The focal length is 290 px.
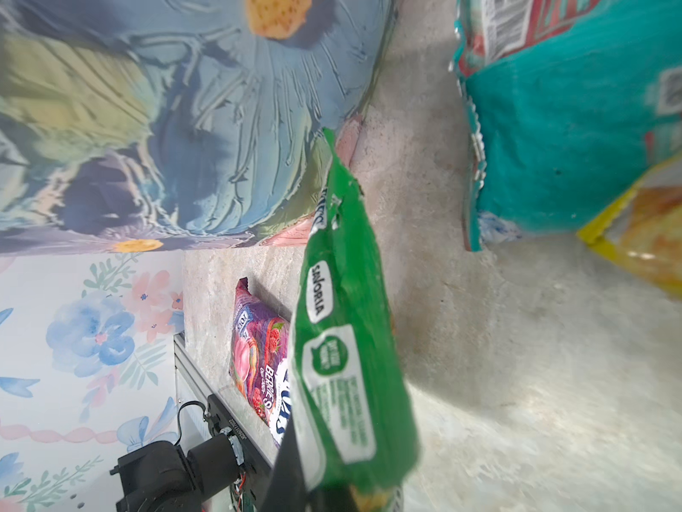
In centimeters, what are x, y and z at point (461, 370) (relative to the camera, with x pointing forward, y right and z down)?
(18.0, 7.0, 6.4)

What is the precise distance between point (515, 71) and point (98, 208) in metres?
0.164

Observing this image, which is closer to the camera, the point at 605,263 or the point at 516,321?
the point at 605,263

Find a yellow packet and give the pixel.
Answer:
[674,231]

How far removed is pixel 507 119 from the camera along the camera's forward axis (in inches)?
4.91

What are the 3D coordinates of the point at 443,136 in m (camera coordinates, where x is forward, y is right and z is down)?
(0.173, 0.058, -0.065)

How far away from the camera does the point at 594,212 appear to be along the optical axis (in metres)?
0.110

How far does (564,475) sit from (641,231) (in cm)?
12.3

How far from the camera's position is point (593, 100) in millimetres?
106

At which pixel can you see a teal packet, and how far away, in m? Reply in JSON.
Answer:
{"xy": [564, 132], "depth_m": 0.112}

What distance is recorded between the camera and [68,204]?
3.32 inches

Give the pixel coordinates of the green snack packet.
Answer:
[343,332]

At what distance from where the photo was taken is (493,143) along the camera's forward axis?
0.430 feet

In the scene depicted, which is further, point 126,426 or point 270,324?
point 126,426

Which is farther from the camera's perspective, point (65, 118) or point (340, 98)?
point (340, 98)

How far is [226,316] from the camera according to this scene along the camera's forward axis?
0.404m

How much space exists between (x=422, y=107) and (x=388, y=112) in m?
0.024

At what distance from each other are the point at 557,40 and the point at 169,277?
2.154 feet

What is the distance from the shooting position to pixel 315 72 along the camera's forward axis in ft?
0.420

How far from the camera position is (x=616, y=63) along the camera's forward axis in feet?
0.336
